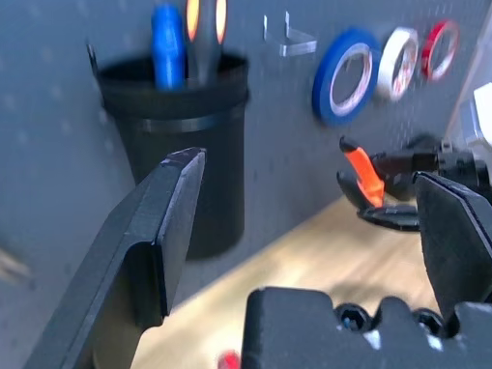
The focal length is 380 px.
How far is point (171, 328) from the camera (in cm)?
42.0
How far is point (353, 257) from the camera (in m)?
0.507
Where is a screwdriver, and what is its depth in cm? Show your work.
Location: (207, 0)
Edges: (187, 20), (225, 20)
Apparent size = 225 - 187 = 38 px
Physical size ≈ 2.3 cm
Distance = focal length × physical size / apparent size = 380 × 2.3 / 38 = 23.0 cm
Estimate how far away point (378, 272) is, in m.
0.485
